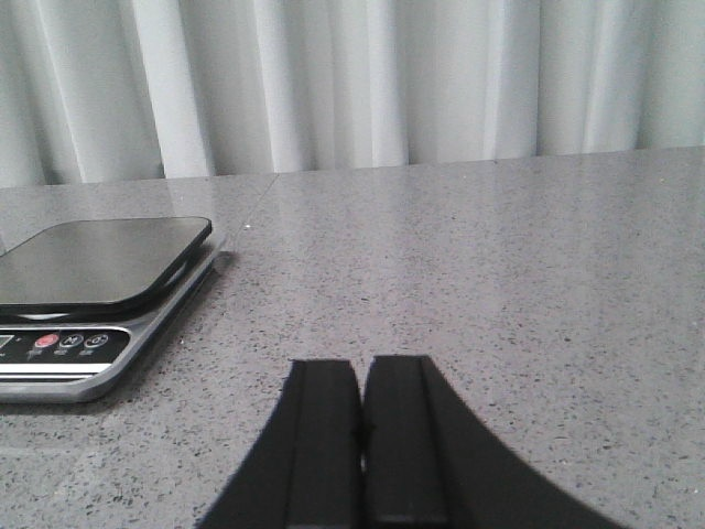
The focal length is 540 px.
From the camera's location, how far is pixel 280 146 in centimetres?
70.3

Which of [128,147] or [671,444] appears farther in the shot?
[128,147]

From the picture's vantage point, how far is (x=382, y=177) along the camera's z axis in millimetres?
649

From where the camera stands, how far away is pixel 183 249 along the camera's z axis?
1.233ft

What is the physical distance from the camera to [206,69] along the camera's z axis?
685 mm

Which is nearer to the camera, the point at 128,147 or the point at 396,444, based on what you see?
the point at 396,444

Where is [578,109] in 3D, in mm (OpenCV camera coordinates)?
(286, -177, 680)

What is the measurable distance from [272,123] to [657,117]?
482mm

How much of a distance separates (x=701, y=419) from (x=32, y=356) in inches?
12.84

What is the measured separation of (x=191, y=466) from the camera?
237 mm

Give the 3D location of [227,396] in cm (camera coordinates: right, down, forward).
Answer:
(-6.2, 7.4, 28.0)

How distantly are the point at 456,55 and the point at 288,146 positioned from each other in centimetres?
23.7

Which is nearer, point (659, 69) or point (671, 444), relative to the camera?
point (671, 444)

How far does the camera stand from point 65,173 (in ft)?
2.528

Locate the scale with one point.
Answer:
(98, 258)

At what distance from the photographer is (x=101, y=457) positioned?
24.6 centimetres

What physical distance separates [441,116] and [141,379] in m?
0.519

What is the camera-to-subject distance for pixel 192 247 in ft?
1.258
